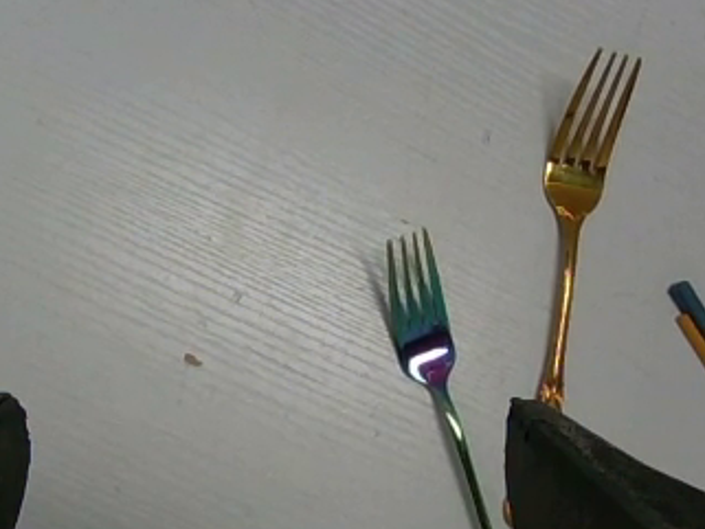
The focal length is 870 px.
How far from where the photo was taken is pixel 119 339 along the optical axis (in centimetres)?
31.4

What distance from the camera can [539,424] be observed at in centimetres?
13.1

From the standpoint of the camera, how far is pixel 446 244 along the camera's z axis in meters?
0.353

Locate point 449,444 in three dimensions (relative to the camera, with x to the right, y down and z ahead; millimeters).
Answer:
(38, 71, 341)

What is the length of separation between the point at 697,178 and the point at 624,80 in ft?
0.176

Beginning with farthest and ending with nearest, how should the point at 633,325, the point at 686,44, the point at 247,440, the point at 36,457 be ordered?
the point at 686,44
the point at 633,325
the point at 247,440
the point at 36,457

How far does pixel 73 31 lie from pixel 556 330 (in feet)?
0.736

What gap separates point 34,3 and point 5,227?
87mm

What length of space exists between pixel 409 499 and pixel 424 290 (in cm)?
8.2

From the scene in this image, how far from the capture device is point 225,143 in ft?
1.101

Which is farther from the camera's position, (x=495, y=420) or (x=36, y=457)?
(x=495, y=420)

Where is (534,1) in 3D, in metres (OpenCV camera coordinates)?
(0.077, -0.112, 0.380)

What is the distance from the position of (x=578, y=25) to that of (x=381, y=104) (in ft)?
0.322

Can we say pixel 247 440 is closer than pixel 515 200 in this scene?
Yes

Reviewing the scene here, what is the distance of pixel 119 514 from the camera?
305 mm

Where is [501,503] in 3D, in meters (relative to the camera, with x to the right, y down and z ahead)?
(0.059, 0.096, 0.343)

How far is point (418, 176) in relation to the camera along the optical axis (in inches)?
13.96

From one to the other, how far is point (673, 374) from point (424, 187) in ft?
0.436

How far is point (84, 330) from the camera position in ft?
1.022

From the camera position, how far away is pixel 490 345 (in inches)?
13.85

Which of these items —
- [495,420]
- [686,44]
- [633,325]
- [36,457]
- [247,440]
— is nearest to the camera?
[36,457]

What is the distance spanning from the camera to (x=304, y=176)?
34.2 centimetres

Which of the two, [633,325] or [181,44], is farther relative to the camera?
[633,325]
